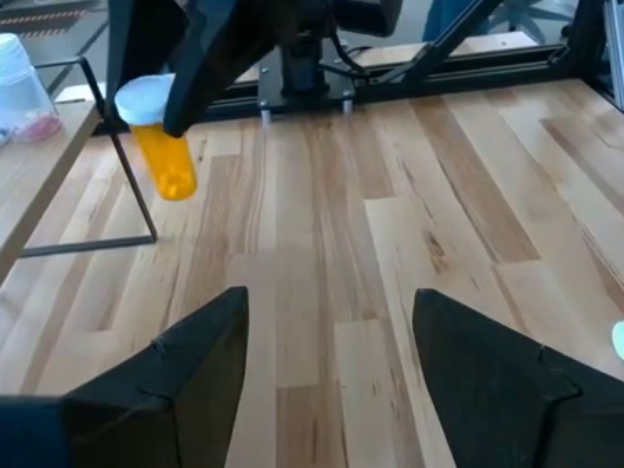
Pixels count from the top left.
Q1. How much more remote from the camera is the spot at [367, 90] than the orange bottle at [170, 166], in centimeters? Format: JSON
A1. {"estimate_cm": 38}

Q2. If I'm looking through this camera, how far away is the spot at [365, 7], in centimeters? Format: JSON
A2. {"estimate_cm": 20}

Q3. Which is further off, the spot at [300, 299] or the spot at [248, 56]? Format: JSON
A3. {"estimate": "spot at [300, 299]"}

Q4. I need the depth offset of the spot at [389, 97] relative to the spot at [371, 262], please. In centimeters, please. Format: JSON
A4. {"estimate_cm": 21}

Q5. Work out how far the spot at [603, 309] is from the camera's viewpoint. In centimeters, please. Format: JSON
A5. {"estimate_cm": 33}

